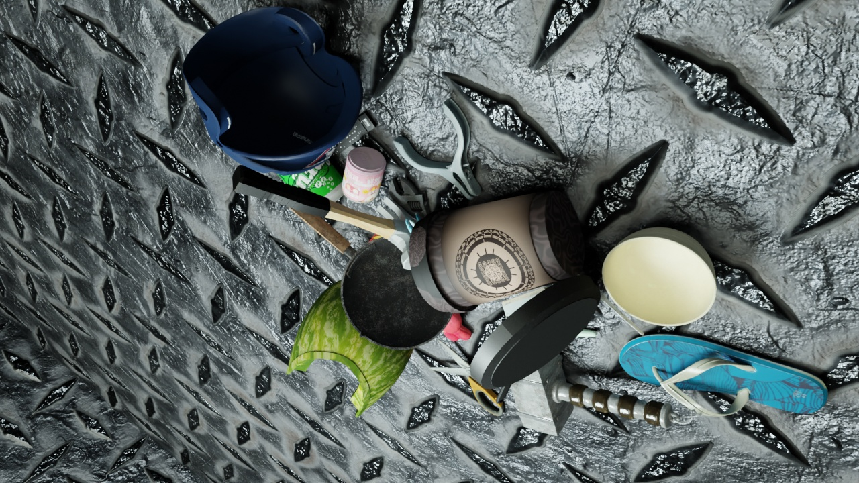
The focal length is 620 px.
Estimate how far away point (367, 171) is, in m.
1.03
